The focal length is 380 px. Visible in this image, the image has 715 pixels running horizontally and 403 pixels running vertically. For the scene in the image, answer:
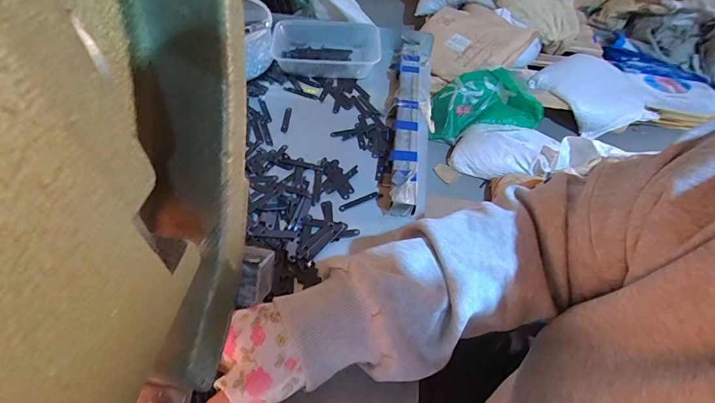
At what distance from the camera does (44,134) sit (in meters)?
0.06

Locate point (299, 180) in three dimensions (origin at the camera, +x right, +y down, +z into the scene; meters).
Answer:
(-0.069, -0.025, 0.443)

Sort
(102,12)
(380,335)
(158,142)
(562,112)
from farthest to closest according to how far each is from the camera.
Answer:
(562,112)
(380,335)
(158,142)
(102,12)

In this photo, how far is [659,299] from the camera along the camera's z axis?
21.0cm

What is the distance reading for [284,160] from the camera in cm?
45.8

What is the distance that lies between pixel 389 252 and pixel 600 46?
2.55 meters

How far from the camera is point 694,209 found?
21.0 centimetres

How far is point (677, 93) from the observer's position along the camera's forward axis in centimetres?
198.1

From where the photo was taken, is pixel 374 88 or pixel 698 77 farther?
pixel 698 77

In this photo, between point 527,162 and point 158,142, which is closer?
point 158,142

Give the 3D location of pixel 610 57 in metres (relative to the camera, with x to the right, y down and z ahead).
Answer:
(1.399, -0.794, 2.093)

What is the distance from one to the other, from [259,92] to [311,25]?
15.7 cm

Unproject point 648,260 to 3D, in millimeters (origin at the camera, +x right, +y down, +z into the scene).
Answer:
(174, 35, 226)

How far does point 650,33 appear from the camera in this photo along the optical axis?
2.20 metres

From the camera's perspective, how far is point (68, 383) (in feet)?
0.24

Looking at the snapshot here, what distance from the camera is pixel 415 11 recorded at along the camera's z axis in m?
2.64

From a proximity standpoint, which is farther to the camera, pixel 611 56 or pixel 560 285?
pixel 611 56

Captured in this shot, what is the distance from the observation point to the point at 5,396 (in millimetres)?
60

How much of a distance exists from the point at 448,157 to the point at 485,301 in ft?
4.81

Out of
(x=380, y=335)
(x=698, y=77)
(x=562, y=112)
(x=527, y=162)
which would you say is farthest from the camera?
(x=698, y=77)

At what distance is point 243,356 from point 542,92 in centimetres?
191.8

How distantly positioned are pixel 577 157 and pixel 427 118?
1213 mm

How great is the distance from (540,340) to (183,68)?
324 millimetres
